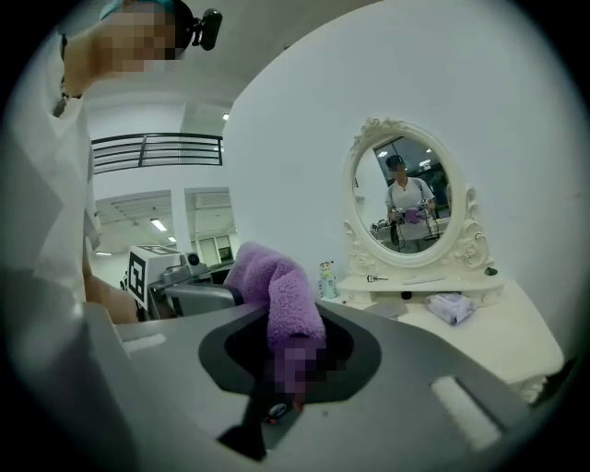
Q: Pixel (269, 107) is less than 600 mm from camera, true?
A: No
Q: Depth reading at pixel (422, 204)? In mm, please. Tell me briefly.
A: The distance between the lens and pixel (422, 204) is 492 mm.
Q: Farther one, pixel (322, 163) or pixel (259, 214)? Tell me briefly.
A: Comparing pixel (259, 214) and pixel (322, 163), the more distant object is pixel (259, 214).
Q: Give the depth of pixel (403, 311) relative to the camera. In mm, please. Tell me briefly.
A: The range from the camera to pixel (403, 311) is 427 mm.
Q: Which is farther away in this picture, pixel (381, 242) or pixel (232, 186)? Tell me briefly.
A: From the camera's viewpoint, the farther of pixel (381, 242) and pixel (232, 186) is pixel (232, 186).
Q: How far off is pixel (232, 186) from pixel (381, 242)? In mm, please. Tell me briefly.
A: The distance of pixel (381, 242) from pixel (232, 186) is about 2138 mm.
